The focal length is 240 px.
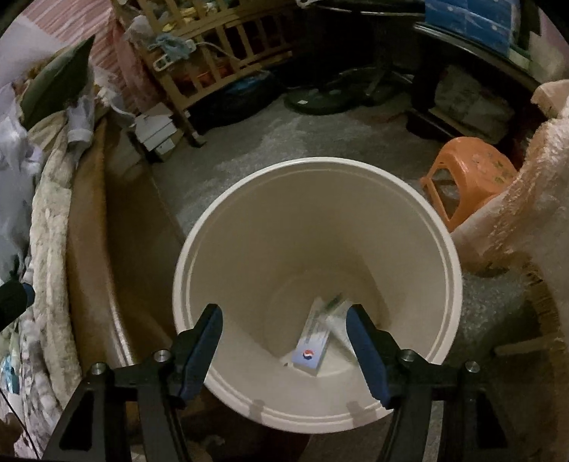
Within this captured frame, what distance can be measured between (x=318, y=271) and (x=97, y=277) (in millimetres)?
355

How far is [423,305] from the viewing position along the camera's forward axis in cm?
21.3

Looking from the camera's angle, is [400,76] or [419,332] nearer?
[419,332]

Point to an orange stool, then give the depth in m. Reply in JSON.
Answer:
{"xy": [469, 169], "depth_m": 0.412}

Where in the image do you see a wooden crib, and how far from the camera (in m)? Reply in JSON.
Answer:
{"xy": [210, 55], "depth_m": 0.736}

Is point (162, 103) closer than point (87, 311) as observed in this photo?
No

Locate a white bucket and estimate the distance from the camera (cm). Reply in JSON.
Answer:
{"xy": [317, 164], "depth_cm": 25.8}

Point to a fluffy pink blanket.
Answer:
(538,207)

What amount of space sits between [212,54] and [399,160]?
838mm

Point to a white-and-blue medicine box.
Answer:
(311, 346)

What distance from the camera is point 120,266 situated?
171 mm

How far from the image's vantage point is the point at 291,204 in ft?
0.951

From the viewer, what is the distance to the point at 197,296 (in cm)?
21.7

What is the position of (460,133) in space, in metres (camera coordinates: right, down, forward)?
(0.571, -0.331, 0.560)

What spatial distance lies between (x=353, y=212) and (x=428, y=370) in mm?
250

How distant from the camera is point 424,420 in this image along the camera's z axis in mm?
40

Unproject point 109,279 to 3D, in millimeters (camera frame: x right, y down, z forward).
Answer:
(-137, 36, 144)

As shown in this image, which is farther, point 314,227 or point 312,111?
point 312,111

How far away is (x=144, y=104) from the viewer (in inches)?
42.86

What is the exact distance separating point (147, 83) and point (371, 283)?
1.494 metres

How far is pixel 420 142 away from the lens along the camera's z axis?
2.383ft

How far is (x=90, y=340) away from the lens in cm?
11.6
